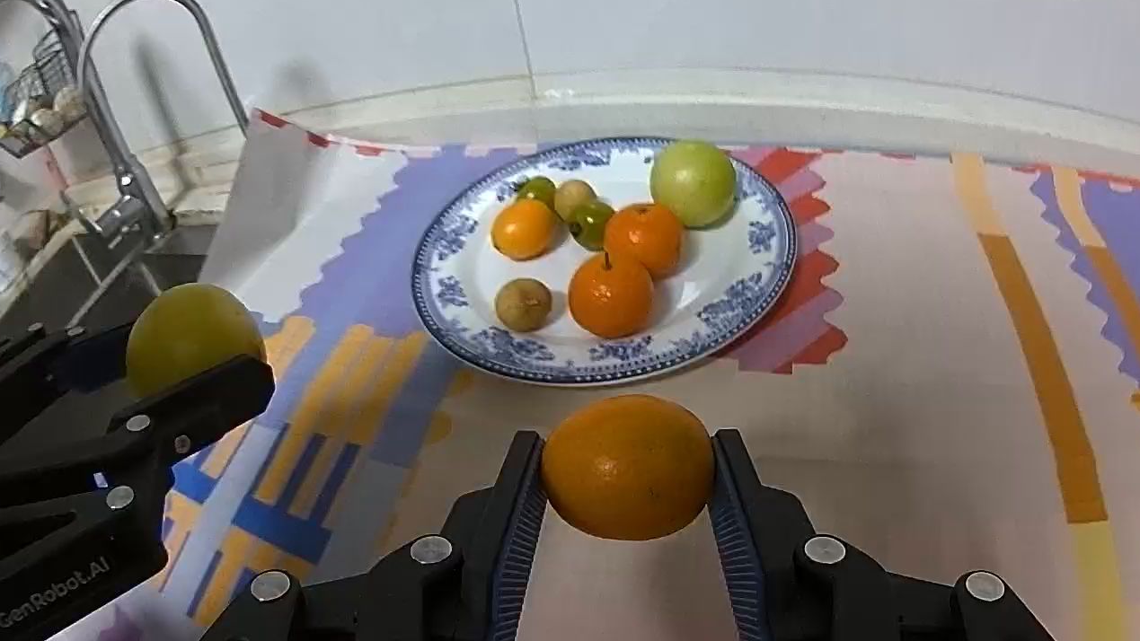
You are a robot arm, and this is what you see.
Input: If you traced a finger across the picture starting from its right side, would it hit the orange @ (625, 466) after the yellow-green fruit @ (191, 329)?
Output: no
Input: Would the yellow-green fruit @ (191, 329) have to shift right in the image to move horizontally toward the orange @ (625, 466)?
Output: yes
